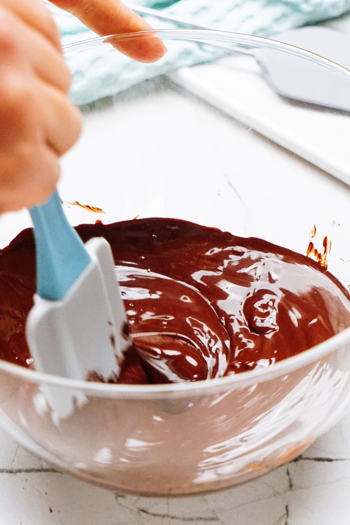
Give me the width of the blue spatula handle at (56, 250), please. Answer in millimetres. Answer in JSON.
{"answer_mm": 29}
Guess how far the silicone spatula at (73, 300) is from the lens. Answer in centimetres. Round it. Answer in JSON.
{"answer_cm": 50}
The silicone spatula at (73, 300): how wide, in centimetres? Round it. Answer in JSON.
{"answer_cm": 5}
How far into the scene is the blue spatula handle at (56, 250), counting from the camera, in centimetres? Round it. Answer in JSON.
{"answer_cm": 50}
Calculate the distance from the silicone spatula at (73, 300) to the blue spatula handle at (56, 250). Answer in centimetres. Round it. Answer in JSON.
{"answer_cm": 3}
